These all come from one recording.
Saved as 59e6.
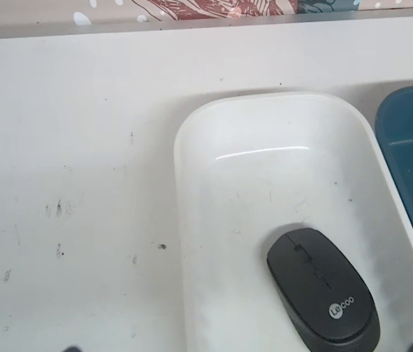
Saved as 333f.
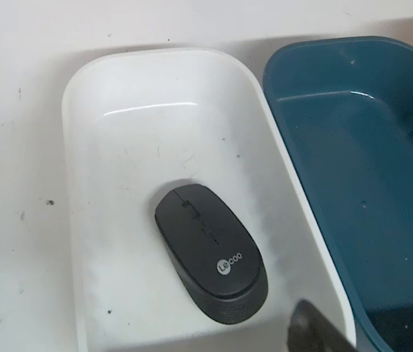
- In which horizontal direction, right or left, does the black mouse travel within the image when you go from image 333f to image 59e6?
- right
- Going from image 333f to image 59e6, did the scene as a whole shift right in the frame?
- yes
